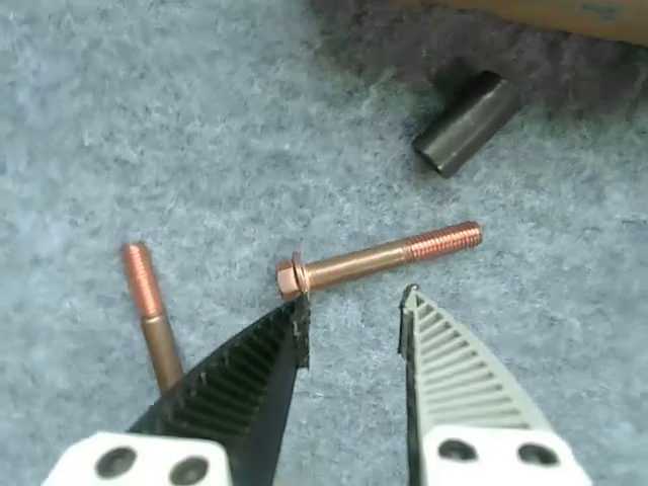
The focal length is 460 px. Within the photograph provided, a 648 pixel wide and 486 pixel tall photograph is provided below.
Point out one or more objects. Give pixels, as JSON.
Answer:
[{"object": "cardboard box", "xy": [527, 13]}]

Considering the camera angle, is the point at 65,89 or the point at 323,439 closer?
the point at 65,89

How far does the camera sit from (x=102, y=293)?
17.2 cm

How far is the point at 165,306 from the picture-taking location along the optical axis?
0.174 m

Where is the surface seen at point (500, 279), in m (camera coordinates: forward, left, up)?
(0.176, -0.068, -0.014)

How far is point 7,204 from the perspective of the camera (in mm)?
164

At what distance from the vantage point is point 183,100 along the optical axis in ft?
0.522

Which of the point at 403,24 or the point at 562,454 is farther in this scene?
the point at 403,24

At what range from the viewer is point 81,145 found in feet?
0.528

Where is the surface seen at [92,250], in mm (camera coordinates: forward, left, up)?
(168, 85, -3)

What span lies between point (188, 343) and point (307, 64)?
0.370 ft

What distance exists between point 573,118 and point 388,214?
7.4 cm

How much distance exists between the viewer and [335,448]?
189mm

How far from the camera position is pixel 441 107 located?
6.37 inches

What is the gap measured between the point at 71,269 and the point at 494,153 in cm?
16.1

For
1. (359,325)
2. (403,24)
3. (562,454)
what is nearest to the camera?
(562,454)

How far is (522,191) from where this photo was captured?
0.169m
